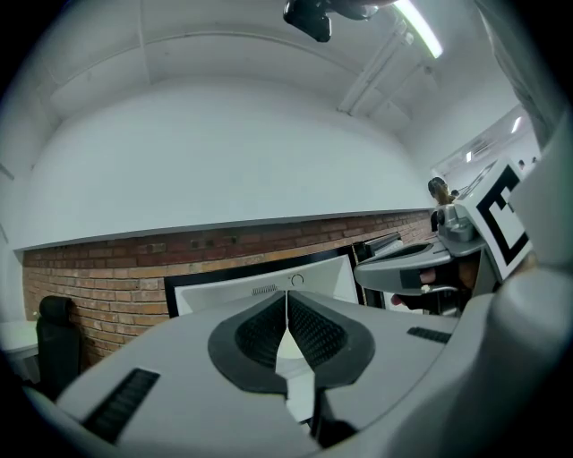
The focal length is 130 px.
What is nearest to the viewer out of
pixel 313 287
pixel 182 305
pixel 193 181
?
pixel 182 305

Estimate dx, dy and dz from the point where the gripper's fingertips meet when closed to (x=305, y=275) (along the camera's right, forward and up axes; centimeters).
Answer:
(5.9, 36.5, -11.7)

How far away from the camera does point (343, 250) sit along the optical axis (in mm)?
307

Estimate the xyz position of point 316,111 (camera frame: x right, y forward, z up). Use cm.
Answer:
(29.2, 108.6, 117.0)

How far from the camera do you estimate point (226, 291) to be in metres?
0.38

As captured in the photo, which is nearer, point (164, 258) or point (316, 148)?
point (164, 258)

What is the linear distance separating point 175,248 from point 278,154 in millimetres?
748

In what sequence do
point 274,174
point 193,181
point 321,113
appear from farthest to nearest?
1. point 321,113
2. point 274,174
3. point 193,181

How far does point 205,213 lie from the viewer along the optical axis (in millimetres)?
514

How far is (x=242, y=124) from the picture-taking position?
2.362ft

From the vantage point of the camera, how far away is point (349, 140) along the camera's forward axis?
1090 mm

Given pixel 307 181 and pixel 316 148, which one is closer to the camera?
pixel 307 181

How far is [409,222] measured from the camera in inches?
50.76

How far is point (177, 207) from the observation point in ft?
1.57

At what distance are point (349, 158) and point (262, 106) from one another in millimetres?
813

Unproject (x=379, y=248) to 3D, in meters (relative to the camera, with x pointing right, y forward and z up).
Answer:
(0.237, 0.309, -0.051)

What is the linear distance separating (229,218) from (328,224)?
1.931 ft

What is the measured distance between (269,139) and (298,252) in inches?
27.73

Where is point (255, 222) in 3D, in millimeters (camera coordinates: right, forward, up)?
(-143, 604, 28)

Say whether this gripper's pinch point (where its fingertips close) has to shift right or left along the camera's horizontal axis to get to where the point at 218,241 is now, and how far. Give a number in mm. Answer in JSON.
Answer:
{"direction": "left", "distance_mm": 337}

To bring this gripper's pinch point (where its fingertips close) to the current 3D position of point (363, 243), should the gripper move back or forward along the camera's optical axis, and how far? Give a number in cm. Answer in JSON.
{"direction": "forward", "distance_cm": 16.6}

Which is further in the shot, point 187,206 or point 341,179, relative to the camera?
point 341,179

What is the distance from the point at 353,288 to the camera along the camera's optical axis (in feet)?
0.95

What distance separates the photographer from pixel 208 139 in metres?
0.61

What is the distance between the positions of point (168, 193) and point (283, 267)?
23.86 inches

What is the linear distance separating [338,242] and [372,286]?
753 millimetres

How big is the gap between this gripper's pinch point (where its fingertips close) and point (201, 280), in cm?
18.9
